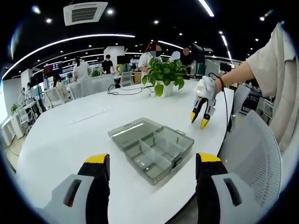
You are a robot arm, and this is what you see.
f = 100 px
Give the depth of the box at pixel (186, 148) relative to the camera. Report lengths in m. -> About 0.220 m.
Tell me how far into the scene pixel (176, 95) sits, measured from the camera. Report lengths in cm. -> About 80.2 cm.
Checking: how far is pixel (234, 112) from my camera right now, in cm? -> About 90.9 cm.
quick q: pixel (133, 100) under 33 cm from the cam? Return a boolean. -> False
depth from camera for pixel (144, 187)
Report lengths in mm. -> About 171 mm.
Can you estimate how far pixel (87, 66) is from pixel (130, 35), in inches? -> About 116.5 in.
